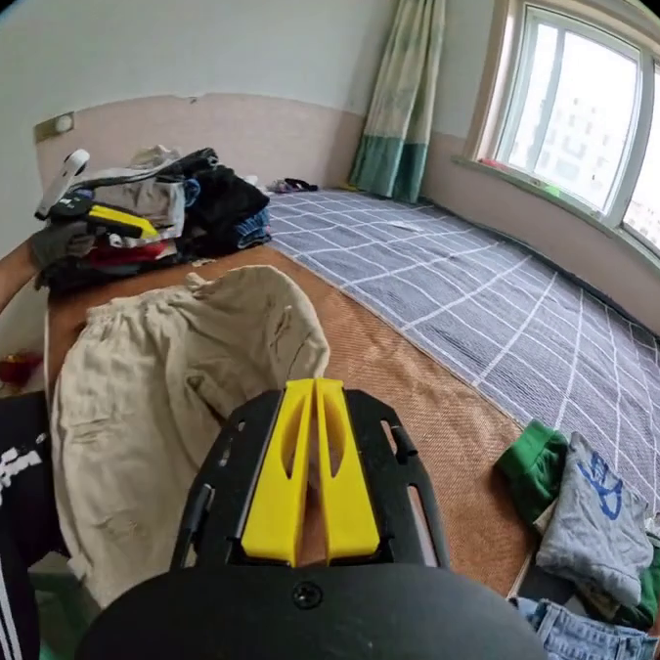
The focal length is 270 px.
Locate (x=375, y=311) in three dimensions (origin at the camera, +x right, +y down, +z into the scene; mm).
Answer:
(98, -41, 587)

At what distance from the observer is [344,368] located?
446 mm

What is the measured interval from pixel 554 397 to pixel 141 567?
29.47 inches

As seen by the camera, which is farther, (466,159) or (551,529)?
(466,159)

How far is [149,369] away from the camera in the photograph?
1.189ft

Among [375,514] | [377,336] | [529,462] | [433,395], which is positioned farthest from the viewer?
[377,336]

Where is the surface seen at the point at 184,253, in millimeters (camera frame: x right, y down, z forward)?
(-376, -213, 661)

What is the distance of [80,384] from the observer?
31.1cm

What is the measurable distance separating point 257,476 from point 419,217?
4.995ft

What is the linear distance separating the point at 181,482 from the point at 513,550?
42.1 centimetres

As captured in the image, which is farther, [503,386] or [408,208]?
[408,208]

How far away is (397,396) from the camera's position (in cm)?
41.5

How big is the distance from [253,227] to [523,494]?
0.806m

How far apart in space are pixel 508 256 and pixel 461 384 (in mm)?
1068

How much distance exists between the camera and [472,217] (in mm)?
1500

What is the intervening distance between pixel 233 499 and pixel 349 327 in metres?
0.479

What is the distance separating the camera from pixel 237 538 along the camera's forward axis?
0.167 ft

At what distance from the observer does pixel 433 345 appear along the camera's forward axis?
0.529 metres

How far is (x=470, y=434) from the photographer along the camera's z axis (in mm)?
368

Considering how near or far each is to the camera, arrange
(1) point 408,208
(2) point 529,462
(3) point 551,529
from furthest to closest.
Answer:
(1) point 408,208 > (2) point 529,462 > (3) point 551,529

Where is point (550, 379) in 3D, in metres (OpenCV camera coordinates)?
(0.501, 0.088, 0.502)

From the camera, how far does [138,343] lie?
1.286 feet

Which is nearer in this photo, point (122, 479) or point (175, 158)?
point (122, 479)
